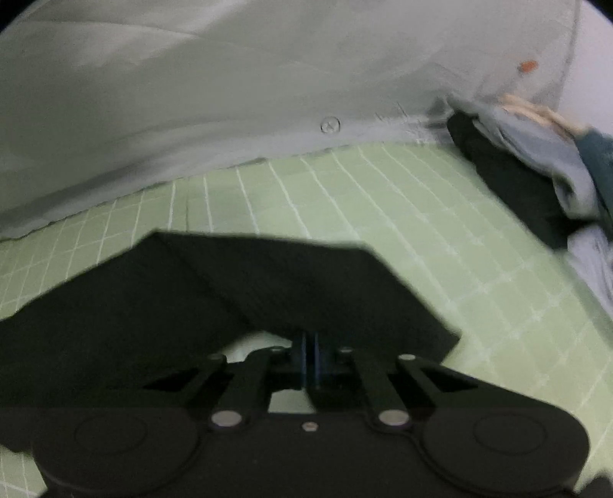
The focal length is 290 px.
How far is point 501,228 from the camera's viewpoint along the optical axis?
25.7 centimetres

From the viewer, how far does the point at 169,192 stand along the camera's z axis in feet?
0.89

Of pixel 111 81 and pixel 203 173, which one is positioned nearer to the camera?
pixel 111 81

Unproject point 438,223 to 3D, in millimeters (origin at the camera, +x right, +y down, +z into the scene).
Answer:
(121, -41, 253)

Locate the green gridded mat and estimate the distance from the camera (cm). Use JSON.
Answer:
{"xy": [402, 199], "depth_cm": 27.4}

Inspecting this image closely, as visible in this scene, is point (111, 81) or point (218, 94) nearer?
point (111, 81)

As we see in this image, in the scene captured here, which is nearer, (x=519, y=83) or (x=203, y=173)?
(x=203, y=173)

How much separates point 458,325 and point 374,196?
0.494ft

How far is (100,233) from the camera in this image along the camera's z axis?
0.23 metres

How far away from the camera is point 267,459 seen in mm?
44

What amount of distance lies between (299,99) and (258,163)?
0.301 ft

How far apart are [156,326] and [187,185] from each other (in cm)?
16.9

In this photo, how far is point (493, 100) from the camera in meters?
0.39

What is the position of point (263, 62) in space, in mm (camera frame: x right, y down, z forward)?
(-50, -211, 239)

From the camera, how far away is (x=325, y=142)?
33.7 cm

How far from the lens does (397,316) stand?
0.18 meters

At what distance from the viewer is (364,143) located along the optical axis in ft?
1.15

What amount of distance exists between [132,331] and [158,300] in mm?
30
